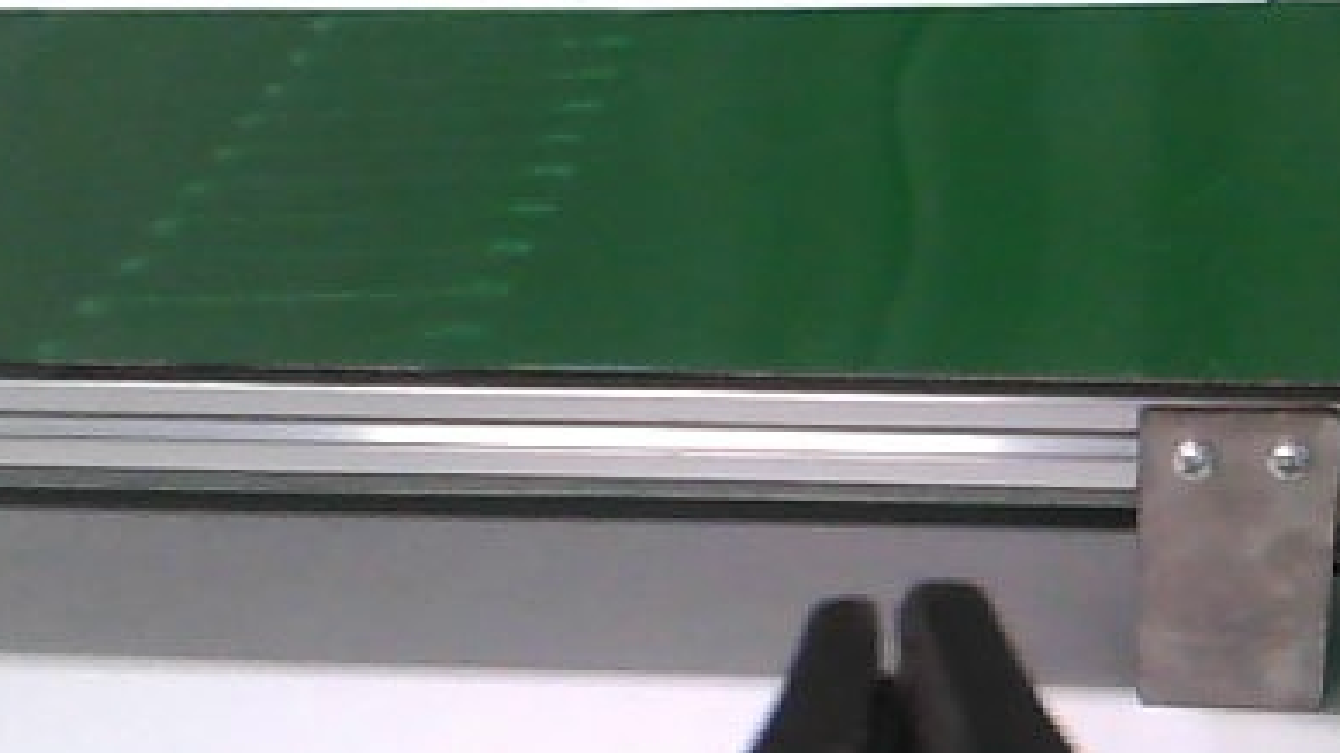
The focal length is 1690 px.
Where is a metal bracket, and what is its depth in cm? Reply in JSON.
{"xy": [1234, 481], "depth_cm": 28.7}
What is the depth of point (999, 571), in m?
0.354
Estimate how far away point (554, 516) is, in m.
0.378
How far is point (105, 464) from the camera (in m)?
0.317
